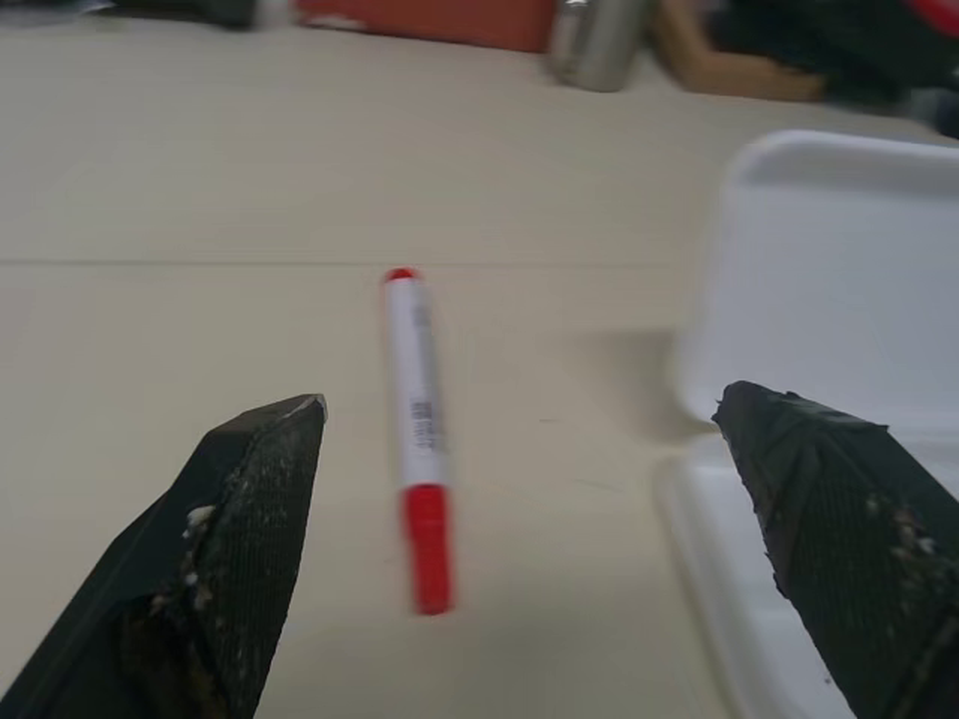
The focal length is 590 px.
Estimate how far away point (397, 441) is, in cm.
20.9
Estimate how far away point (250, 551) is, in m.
0.070
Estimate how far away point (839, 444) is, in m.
0.073
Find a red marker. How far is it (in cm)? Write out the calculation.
Pixel: (412, 441)
Edge pixels: (397, 443), (443, 439)
Span in pixels = sqrt((443 - 397)^2 + (443 - 439)^2) = 46 px
Actual span ≈ 1.6 cm
Distance from the camera = focal length * actual span / span in pixels = 590 * 1.6 / 46 = 20.5 cm
